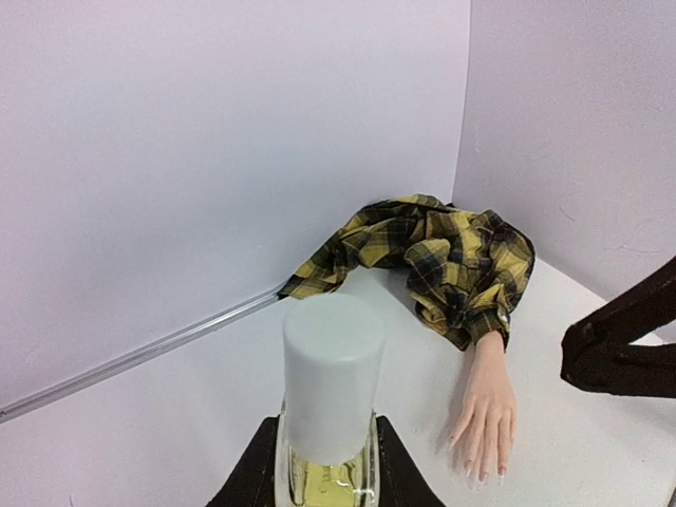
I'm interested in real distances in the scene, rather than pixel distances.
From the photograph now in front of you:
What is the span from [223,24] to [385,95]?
12.90 inches

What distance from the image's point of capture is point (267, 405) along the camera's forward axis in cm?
46.7

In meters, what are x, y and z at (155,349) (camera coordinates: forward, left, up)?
(0.559, 0.300, -0.177)

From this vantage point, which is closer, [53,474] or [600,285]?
[53,474]

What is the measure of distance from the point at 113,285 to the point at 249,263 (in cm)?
24.2

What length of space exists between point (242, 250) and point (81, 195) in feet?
0.937

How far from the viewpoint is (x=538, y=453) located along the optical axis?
369mm

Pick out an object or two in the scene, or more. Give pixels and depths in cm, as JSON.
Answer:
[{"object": "white cap", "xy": [332, 375], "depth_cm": 5.0}, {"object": "tiny yellowish bottle", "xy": [330, 470], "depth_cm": 6.2}, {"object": "plaid sleeve", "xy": [444, 248], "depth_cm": 57.8}]

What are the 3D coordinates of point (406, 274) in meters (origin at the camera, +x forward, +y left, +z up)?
(0.684, -0.150, -0.052)

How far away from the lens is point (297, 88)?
0.520 metres

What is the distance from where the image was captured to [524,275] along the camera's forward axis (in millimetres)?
631

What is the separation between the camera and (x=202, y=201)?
52.1 cm

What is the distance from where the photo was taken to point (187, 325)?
24.01 inches

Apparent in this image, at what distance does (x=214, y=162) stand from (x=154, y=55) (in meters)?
0.181

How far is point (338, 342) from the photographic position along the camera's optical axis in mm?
51

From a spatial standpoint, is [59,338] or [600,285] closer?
[59,338]

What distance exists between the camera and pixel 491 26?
613 millimetres

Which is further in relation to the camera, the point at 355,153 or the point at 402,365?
the point at 355,153
